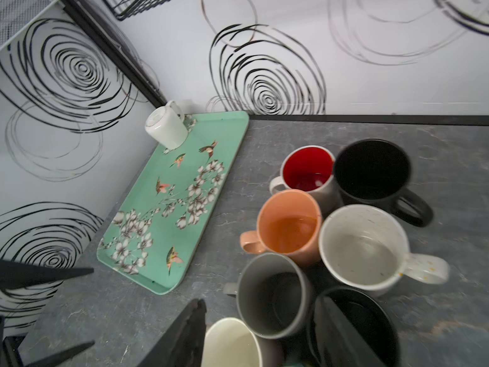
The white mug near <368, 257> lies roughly 10 inches from the fingertips.
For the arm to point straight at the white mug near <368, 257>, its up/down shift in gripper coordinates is 5 inches down.
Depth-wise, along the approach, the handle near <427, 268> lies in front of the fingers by 3 inches.
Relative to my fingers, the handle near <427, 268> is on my right.
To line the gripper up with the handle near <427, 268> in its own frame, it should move 7 inches right and 3 inches down.
